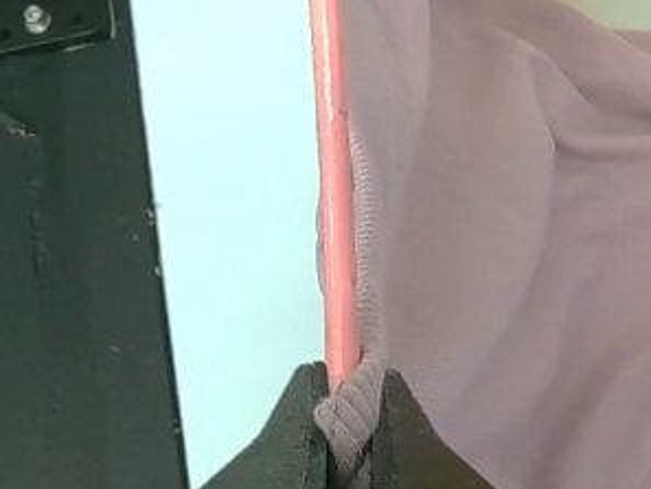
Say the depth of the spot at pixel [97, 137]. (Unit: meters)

Somewhere near 0.448 meters.

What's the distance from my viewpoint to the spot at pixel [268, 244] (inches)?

I'd estimate 16.6 inches.

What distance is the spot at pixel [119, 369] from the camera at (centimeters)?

The depth is 40.8 centimeters.

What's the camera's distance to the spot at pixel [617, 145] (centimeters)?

That's 41.4 centimeters.

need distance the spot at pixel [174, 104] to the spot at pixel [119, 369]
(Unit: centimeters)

Looks like 14.0 centimeters.

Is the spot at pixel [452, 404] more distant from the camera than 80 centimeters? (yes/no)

No

